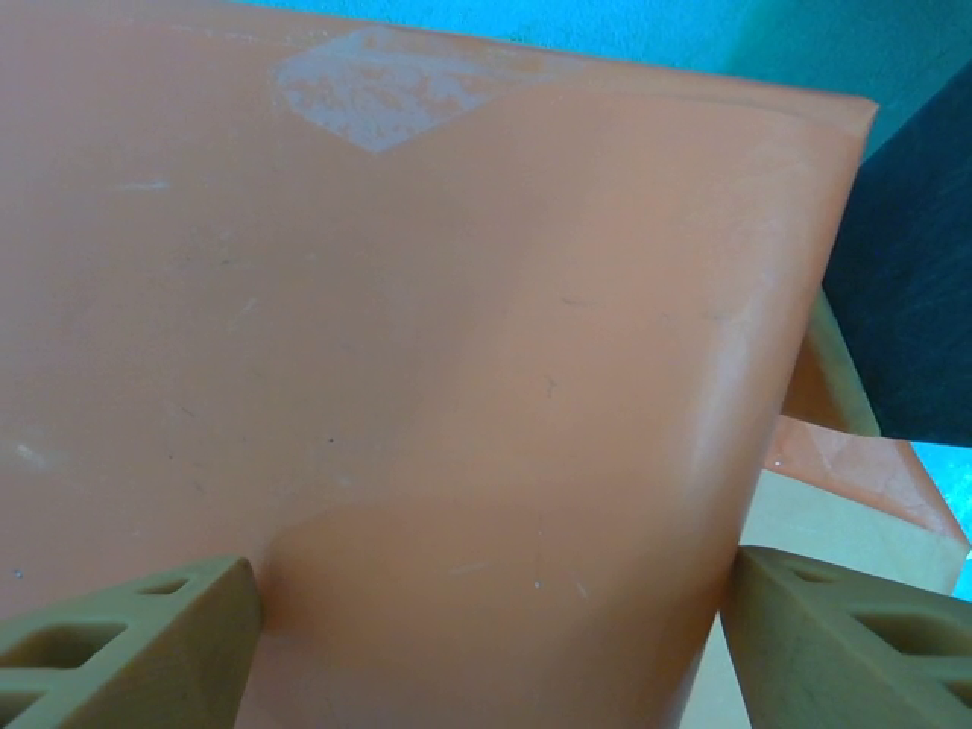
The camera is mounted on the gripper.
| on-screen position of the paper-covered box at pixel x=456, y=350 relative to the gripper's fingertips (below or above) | above |
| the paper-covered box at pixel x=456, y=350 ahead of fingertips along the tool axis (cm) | 0.6 |
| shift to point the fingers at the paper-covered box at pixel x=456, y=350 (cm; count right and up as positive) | (-0.4, +3.7) |
